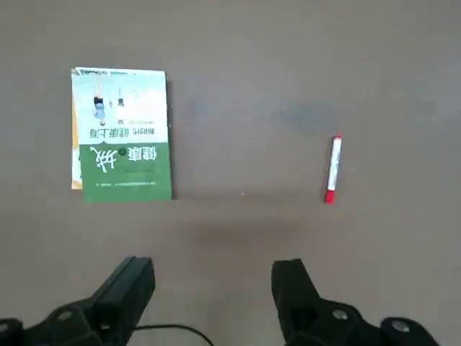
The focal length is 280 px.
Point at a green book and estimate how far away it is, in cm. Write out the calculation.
Pixel: (119, 104)
Opposite edges: (120, 69), (122, 201)
Apparent span = √((122 - 120)² + (201 - 69)²) = 132 px
Actual span ≈ 25.5 cm
Depth = focal length × actual span / apparent span = 280 × 25.5 / 132 = 54.1 cm
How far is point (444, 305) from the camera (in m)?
0.640
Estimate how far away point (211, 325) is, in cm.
62.3
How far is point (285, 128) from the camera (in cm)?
57.5
